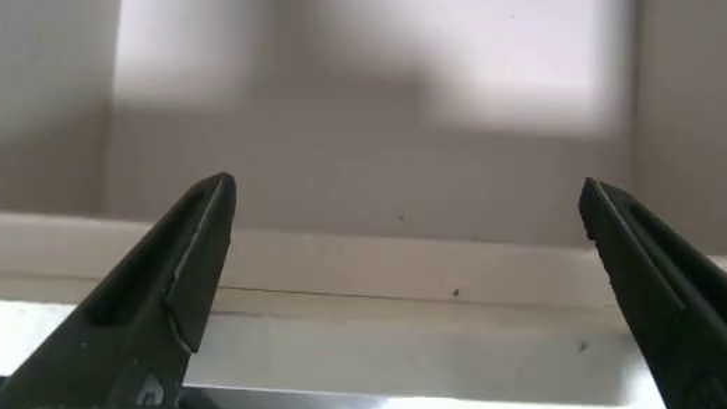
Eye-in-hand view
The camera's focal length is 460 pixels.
From this vantage point, how far off is the spot at (540, 41)?
Options: 286 mm | 158 mm | 517 mm

286 mm

Give me the depth of the spot at (566, 52).
Options: 100 mm | 169 mm | 285 mm | 481 mm

285 mm

Check which of the spot at (24, 85) and the spot at (596, 77) is farther from the camera.
Options: the spot at (596, 77) | the spot at (24, 85)

the spot at (596, 77)

How much distance separates the camera from the spot at (210, 152)?
Options: 286 mm | 159 mm

286 mm

quick q: the spot at (320, 42) under 200 mm from the cam?
Options: Yes | No

No

the spot at (308, 102) further than 210 mm from cam
Options: No | Yes

Yes

I'm wondering how far the spot at (308, 102) is from the spot at (540, 41).
Options: 252 mm | 152 mm

152 mm

